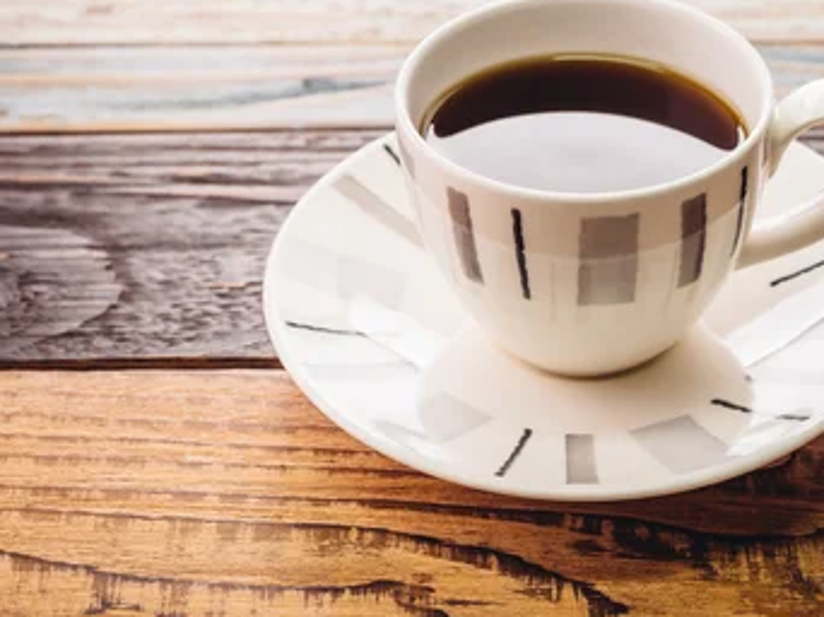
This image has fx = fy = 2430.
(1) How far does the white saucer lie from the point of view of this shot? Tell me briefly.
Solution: Around 534 millimetres.
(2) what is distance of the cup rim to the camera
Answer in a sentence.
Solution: It's roughly 528 millimetres from the lens.
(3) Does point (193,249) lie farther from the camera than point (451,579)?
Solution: Yes
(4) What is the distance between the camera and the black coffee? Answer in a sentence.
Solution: I'd estimate 574 millimetres.
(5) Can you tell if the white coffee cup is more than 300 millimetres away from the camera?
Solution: Yes
